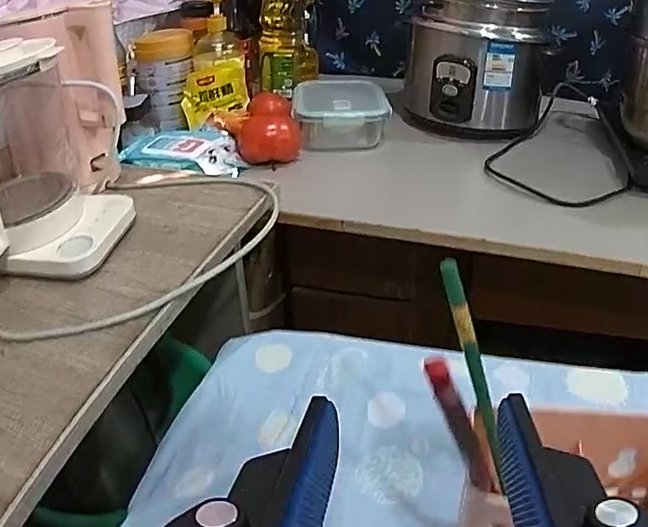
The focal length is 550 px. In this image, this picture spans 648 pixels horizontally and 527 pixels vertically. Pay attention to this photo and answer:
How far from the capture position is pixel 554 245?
0.61 metres

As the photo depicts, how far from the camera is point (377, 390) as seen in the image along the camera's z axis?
1.464 feet

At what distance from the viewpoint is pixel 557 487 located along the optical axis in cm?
8.2

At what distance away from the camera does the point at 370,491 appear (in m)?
0.38

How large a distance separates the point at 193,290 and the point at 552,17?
2.995 ft

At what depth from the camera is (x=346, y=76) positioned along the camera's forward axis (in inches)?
48.63

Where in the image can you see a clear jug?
[24, 163]

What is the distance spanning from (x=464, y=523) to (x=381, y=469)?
0.16 metres

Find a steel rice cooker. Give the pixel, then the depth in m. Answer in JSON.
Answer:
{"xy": [475, 64], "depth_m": 0.797}

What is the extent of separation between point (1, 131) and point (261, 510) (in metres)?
0.63

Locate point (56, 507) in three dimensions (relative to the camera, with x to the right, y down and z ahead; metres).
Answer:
(-0.328, 0.282, 0.556)

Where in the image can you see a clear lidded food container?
[341, 115]

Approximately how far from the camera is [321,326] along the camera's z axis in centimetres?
92.4

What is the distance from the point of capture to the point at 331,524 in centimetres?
35.9

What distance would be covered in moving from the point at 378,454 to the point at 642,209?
21.32 inches

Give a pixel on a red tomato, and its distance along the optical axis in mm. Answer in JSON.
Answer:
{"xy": [271, 129], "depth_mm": 780}

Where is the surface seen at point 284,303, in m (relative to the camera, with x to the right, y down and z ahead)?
(-0.067, 0.067, 0.930)

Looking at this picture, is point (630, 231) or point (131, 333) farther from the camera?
point (630, 231)

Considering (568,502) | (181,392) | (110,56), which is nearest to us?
(568,502)

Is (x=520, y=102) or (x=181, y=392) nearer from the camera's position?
(x=181, y=392)

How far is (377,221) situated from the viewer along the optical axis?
0.66 metres
